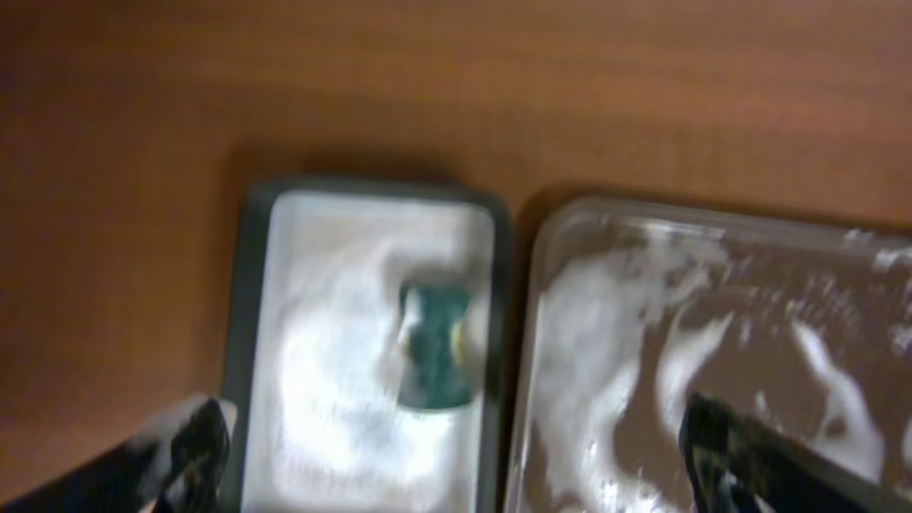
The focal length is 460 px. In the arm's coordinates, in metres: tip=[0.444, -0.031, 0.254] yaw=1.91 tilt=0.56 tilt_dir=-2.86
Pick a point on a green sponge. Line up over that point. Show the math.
Green sponge: at (435, 346)
Spot straight below the gripper: (443, 340)
Error right in the picture ≈ -0.006 m
Error up in the picture ≈ -0.004 m
Picture right, in the arm's axes = (cos(yaw), sin(yaw)) = (cos(1.91), sin(1.91)) = (-0.333, 0.943)
Picture up, in the arm's axes = (-sin(yaw), cos(yaw)) = (-0.943, -0.333)
Move = error right × picture right + error up × picture up = -0.006 × (-0.333, 0.943) + (-0.004) × (-0.943, -0.333) = (0.006, -0.004) m
Target = tip + move = (0.444, -0.031) + (0.006, -0.004) = (0.450, -0.035) m
Length of the move = √(0.006² + (-0.004)²) = 0.007 m
Lined up to begin with (within 0.02 m)? 0.007 < 0.02, so yes
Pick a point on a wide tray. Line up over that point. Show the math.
Wide tray: at (535, 358)
Spot straight below the gripper: (443, 340)
Error right in the picture ≈ 0.070 m
Error up in the picture ≈ -0.015 m
Picture right, in the arm's axes = (cos(yaw), sin(yaw)) = (cos(1.91), sin(1.91)) = (-0.333, 0.943)
Picture up, in the arm's axes = (-sin(yaw), cos(yaw)) = (-0.943, -0.333)
Move = error right × picture right + error up × picture up = 0.070 × (-0.333, 0.943) + (-0.015) × (-0.943, -0.333) = (-0.009, 0.071) m
Target = tip + move = (0.444, -0.031) + (-0.009, 0.071) = (0.435, 0.040) m
Length of the move = √((-0.009)² + 0.071²) = 0.072 m
Lined up to begin with (within 0.02 m)? 0.072 ≥ 0.02, so no
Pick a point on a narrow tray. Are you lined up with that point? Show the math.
Narrow tray: at (245, 358)
Spot straight below the gripper: (443, 340)
Error right in the picture ≈ -0.144 m
Error up in the picture ≈ -0.016 m
Picture right, in the arm's axes = (cos(yaw), sin(yaw)) = (cos(1.91), sin(1.91)) = (-0.333, 0.943)
Picture up, in the arm's axes = (-sin(yaw), cos(yaw)) = (-0.943, -0.333)
Move = error right × picture right + error up × picture up = -0.144 × (-0.333, 0.943) + (-0.016) × (-0.943, -0.333) = (0.063, -0.130) m
Target = tip + move = (0.444, -0.031) + (0.063, -0.130) = (0.507, -0.161) m
Length of the move = √(0.063² + (-0.130)²) = 0.144 m
Lined up (within 0.02 m)? 0.144 ≥ 0.02, so no
